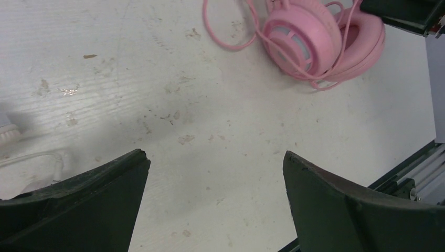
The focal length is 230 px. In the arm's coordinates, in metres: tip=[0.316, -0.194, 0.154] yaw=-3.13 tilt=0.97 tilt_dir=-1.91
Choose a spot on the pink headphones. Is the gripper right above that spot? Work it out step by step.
Pink headphones: pixel (310, 42)
Where the gripper would land: (164, 142)
Gap right in the image ≈ 0.143 m
Gap up in the image ≈ 0.116 m
Image right, in the arm's axes = (cos(yaw), sin(yaw)) = (cos(-3.13), sin(-3.13)) = (-1.000, -0.012)
Image up, in the arm's axes = (-sin(yaw), cos(yaw)) = (0.012, -1.000)
Move = gap right × image right + gap up × image up = 0.143 × (-1.000, -0.012) + 0.116 × (0.012, -1.000) = (-0.142, -0.118) m
Target = tip + move = (0.316, -0.194) + (-0.142, -0.118) = (0.174, -0.312) m
Distance to move = √((-0.142)² + (-0.118)²) = 0.185 m
Lined up (within 0.02 m)? 0.185 ≥ 0.02, so no
